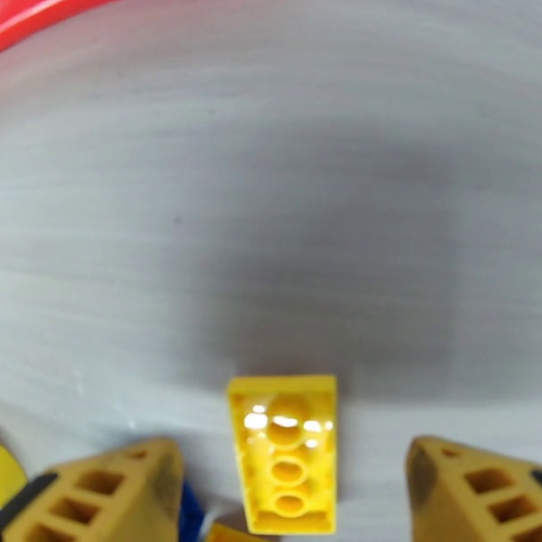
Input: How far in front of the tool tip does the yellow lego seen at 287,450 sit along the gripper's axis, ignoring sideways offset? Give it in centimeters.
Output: roughly 1.0 centimeters
